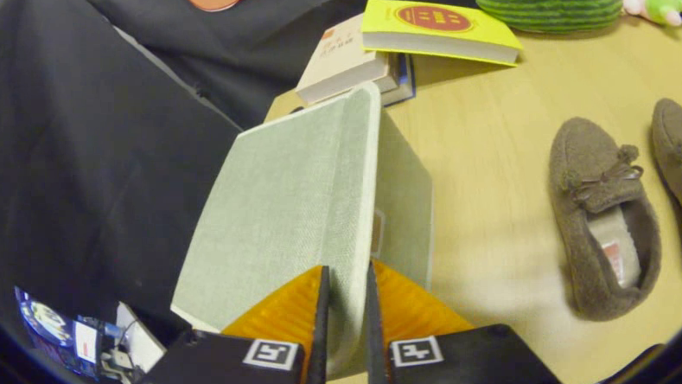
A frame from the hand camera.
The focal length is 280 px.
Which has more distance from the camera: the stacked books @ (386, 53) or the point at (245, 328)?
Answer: Looks like the stacked books @ (386, 53).
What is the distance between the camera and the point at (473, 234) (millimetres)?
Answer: Its depth is about 292 millimetres.
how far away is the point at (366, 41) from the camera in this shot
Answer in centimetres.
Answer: Around 37.4 centimetres.
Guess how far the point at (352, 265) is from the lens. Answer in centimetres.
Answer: About 14.0 centimetres from the camera.
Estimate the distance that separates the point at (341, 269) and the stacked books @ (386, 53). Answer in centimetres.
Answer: Best guess: 42.4 centimetres.
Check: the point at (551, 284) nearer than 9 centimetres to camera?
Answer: Nope.
